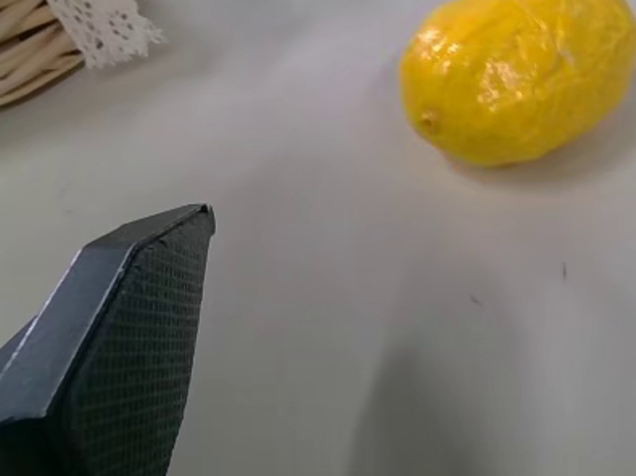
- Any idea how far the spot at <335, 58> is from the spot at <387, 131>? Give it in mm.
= 47
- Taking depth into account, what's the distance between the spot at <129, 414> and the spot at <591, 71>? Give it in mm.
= 131
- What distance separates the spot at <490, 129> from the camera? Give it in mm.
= 152
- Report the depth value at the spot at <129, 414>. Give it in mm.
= 71
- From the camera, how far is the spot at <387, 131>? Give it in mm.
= 187
